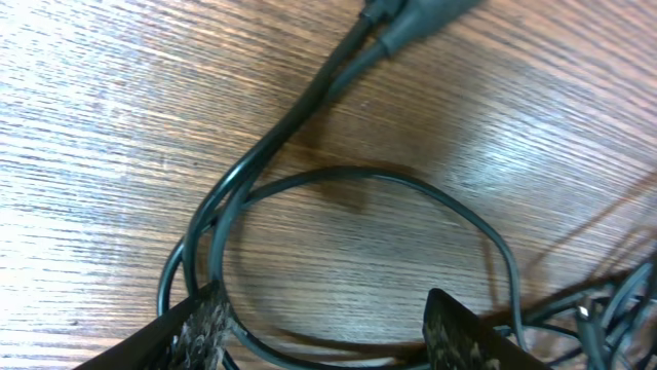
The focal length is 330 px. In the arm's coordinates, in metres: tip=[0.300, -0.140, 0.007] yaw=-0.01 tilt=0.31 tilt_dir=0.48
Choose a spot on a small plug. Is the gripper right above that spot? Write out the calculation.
Small plug: pixel (425, 15)
Where the gripper would land: (309, 265)
Error right in the image ≈ 0.034 m
Error up in the image ≈ 0.079 m
Image right, in the arm's axes = (cos(yaw), sin(yaw)) = (cos(-0.01), sin(-0.01)) = (1.000, -0.010)
Image up, in the arm's axes = (-sin(yaw), cos(yaw)) = (0.010, 1.000)
Move = error right · image right + error up · image up = 0.034 · (1.000, -0.010) + 0.079 · (0.010, 1.000) = (0.035, 0.079) m
Target = tip + move = (0.300, -0.140) + (0.035, 0.079) = (0.335, -0.061) m
Distance to move = √(0.035² + 0.079²) = 0.086 m
Lined up (within 0.02 m)? 0.086 ≥ 0.02, so no
